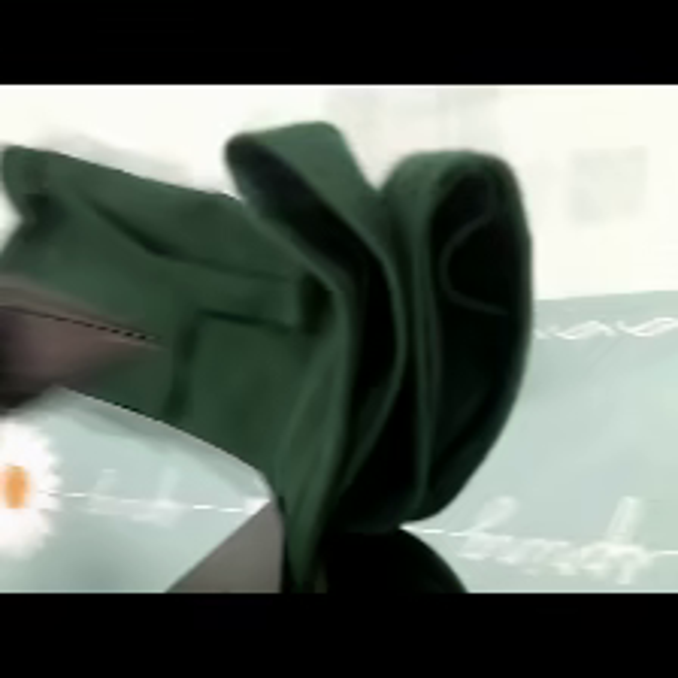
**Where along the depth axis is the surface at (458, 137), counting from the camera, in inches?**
It's roughly 17.2 in from the lens.

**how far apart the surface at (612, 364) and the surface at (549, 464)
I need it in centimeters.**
My estimate is 6.5 cm.

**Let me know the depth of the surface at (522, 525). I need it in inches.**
Roughly 15.6 in from the viewpoint.

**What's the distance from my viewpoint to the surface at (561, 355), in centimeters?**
39.4 cm from the camera.

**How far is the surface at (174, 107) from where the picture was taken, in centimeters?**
It's about 56.6 cm away.

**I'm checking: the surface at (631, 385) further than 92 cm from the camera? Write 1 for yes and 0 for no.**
0

